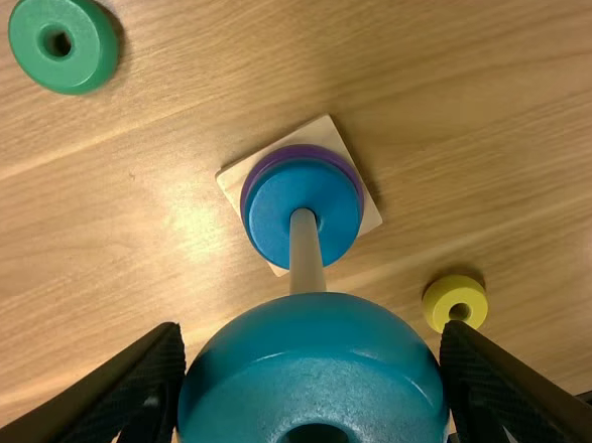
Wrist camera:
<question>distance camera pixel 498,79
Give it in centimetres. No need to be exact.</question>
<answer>approximately 26cm</answer>
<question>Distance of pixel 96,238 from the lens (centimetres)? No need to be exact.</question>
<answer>approximately 29cm</answer>
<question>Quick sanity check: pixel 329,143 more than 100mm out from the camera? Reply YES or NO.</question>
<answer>YES</answer>
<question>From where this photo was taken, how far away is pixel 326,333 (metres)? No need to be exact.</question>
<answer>approximately 0.08m</answer>
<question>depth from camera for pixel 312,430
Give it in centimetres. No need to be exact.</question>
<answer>approximately 9cm</answer>
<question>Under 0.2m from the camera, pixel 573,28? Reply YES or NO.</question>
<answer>NO</answer>
